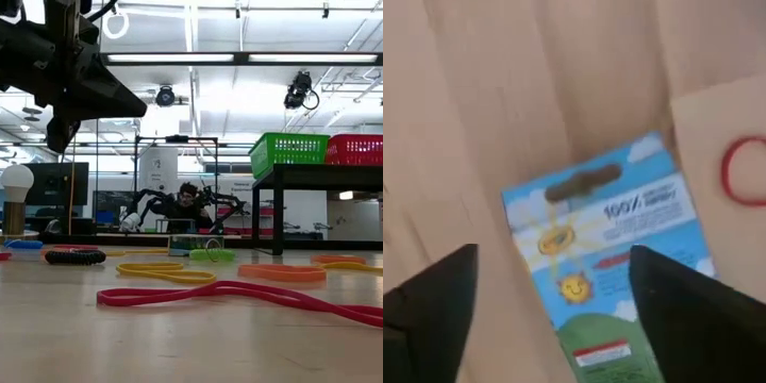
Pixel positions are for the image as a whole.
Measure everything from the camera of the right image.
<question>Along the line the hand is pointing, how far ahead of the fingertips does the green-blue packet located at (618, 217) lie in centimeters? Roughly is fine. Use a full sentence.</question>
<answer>Along the tool axis, the green-blue packet located at (618, 217) sits beyond the tool tip by 3 cm.</answer>
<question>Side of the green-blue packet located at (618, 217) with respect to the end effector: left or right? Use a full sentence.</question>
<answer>To line up with the green-blue packet located at (618, 217), the gripper must shift right.</answer>
